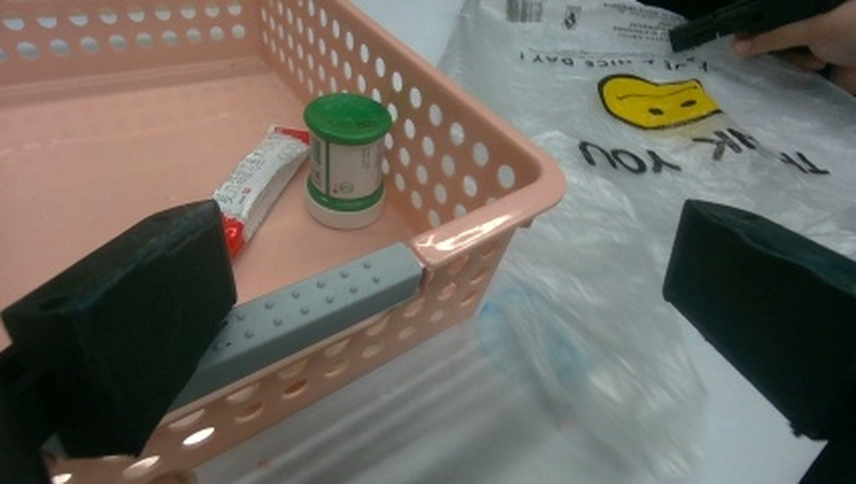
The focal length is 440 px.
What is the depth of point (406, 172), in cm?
21.7
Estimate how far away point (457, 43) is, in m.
0.396
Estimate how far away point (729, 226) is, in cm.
7.3
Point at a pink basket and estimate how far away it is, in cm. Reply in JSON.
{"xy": [150, 85], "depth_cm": 28.5}
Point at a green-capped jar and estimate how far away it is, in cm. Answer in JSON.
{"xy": [348, 119], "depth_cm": 19.8}
